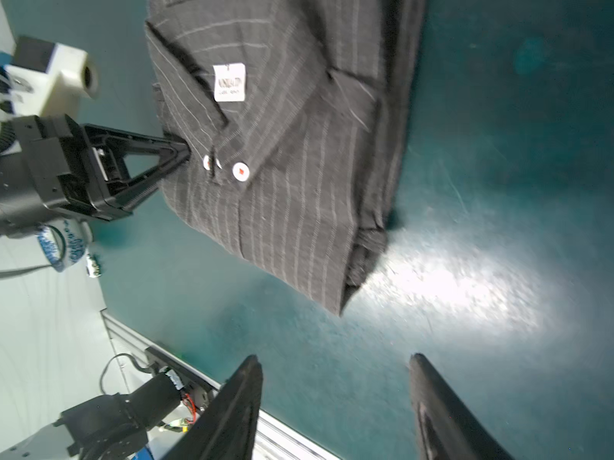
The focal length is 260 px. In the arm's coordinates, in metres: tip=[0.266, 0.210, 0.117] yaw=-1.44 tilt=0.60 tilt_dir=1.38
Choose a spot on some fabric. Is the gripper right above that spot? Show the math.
Fabric: pixel (316, 128)
Spot straight below the gripper: (407, 262)
Gap right in the image ≈ -0.052 m
Gap up in the image ≈ 0.082 m
Image right, in the arm's axes = (cos(yaw), sin(yaw)) = (cos(-1.44), sin(-1.44)) = (0.130, -0.991)
Image up, in the arm's axes = (-sin(yaw), cos(yaw)) = (0.991, 0.130)
Move = gap right × image right + gap up × image up = -0.052 × (0.130, -0.991) + 0.082 × (0.991, 0.130) = (0.075, 0.062) m
Goal = tip + move = (0.266, 0.210) + (0.075, 0.062) = (0.341, 0.272) m
Distance to move = √(0.075² + 0.062²) = 0.097 m
Lined up (within 0.02 m)? 0.097 ≥ 0.02, so no
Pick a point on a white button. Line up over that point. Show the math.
White button: pixel (239, 168)
Spot straight below the gripper: (407, 262)
Gap right in the image ≈ -0.117 m
Gap up in the image ≈ 0.058 m
Image right, in the arm's axes = (cos(yaw), sin(yaw)) = (cos(-1.44), sin(-1.44)) = (0.130, -0.991)
Image up, in the arm's axes = (-sin(yaw), cos(yaw)) = (0.991, 0.130)
Move = gap right × image right + gap up × image up = -0.117 × (0.130, -0.991) + 0.058 × (0.991, 0.130) = (0.042, 0.123) m
Goal = tip + move = (0.266, 0.210) + (0.042, 0.123) = (0.308, 0.333) m
Distance to move = √(0.042² + 0.123²) = 0.130 m
Already lined up (within 0.02 m)? 0.130 ≥ 0.02, so no
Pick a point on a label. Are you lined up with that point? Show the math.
Label: pixel (228, 72)
Spot straight below the gripper: (407, 262)
Gap right in the image ≈ -0.125 m
Gap up in the image ≈ 0.119 m
Image right, in the arm's axes = (cos(yaw), sin(yaw)) = (cos(-1.44), sin(-1.44)) = (0.130, -0.991)
Image up, in the arm's axes = (-sin(yaw), cos(yaw)) = (0.991, 0.130)
Move = gap right × image right + gap up × image up = -0.125 × (0.130, -0.991) + 0.119 × (0.991, 0.130) = (0.102, 0.139) m
Goal = tip + move = (0.266, 0.210) + (0.102, 0.139) = (0.368, 0.349) m
Distance to move = √(0.102² + 0.139²) = 0.172 m
Lined up (within 0.02 m)? 0.172 ≥ 0.02, so no
